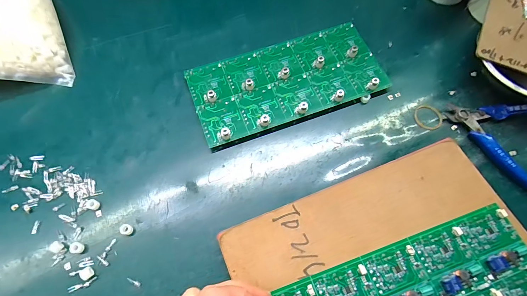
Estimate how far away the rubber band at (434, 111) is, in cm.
32.5
